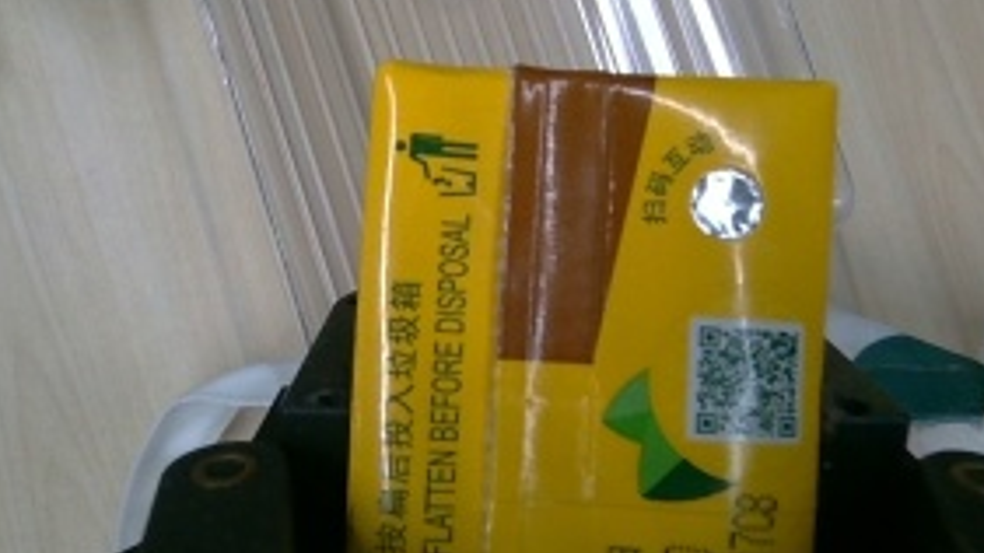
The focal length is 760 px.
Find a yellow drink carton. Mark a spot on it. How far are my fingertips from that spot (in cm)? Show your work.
Where the fingertips would meet: at (541, 341), depth ≈ 11.2 cm
Yellow drink carton: at (600, 390), depth ≈ 6.9 cm
Forward = object depth − fingertip depth = 6.9 − 11.2 = -4.3 cm
Right of the fingertips ≈ 0.2 cm
Down from the fingertips ≈ 0.1 cm
Distance = √(forward² + right² + down²) = √((-4.3)² + 0.2² + 0.1²) = 4.3 cm
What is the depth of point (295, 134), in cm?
27.4
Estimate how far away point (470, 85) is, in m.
0.070
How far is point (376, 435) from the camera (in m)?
0.071
